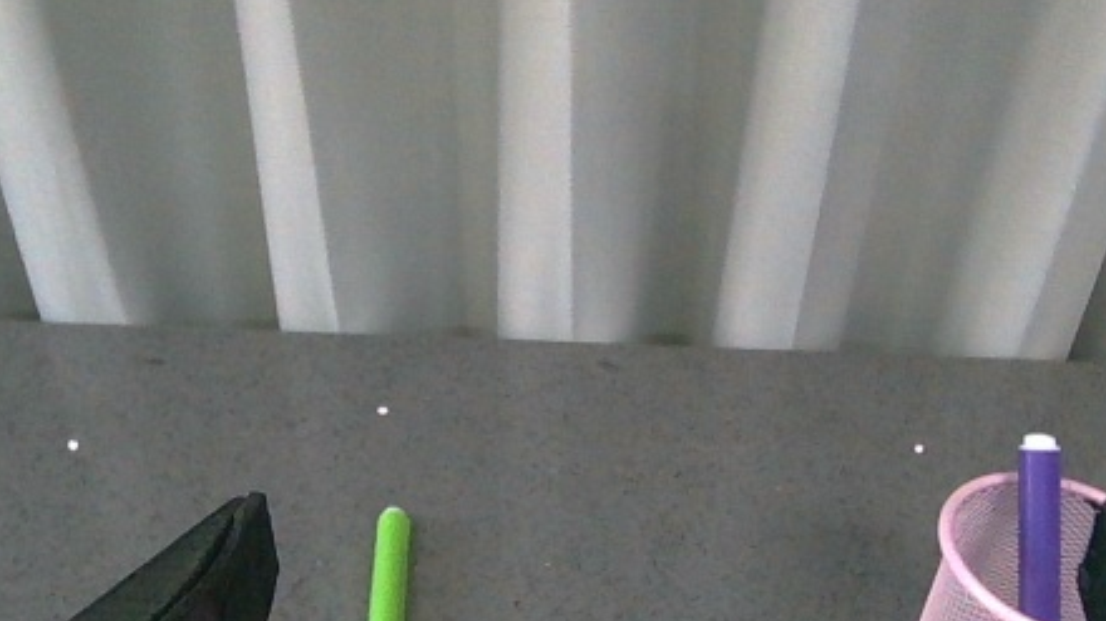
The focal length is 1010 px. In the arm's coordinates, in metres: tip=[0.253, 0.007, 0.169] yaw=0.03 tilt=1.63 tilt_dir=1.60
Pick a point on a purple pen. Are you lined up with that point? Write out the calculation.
Purple pen: pixel (1039, 453)
Spot straight below the gripper: below the image
Gap right in the image ≈ 0.171 m
Gap up in the image ≈ 0.238 m
Image right, in the arm's axes = (cos(yaw), sin(yaw)) = (cos(0.03), sin(0.03)) = (1.000, 0.030)
Image up, in the arm's axes = (-sin(yaw), cos(yaw)) = (-0.030, 1.000)
Move = gap right × image right + gap up × image up = 0.171 × (1.000, 0.030) + 0.238 × (-0.030, 1.000) = (0.164, 0.243) m
Goal = tip + move = (0.253, 0.007) + (0.164, 0.243) = (0.417, 0.250) m
Length of the move = √(0.164² + 0.243²) = 0.293 m
Lined up (within 0.02 m)? 0.293 ≥ 0.02, so no
